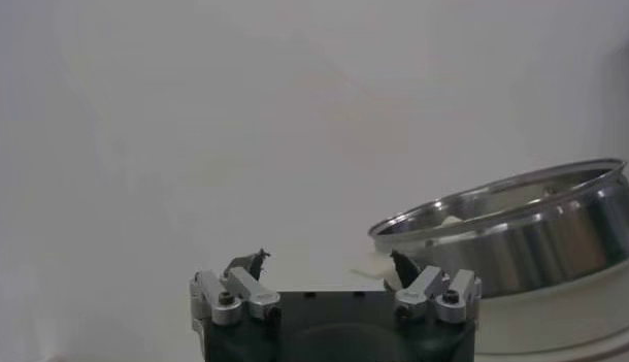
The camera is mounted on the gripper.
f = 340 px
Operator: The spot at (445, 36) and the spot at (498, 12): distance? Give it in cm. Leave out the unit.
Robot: 16
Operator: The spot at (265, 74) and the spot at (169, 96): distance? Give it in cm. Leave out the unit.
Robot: 20
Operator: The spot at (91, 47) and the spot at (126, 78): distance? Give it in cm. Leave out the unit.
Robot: 9
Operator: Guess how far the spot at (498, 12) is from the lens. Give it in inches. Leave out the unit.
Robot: 33
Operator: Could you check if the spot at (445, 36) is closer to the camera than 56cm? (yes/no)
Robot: no
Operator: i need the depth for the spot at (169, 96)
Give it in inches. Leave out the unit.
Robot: 27
